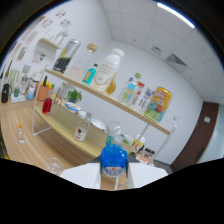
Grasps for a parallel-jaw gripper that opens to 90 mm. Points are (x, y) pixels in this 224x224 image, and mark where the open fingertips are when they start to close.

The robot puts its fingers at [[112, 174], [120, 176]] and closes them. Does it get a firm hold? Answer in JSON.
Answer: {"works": false, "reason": "misses"}

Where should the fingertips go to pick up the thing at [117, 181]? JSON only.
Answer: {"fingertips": [[113, 179], [120, 180]]}

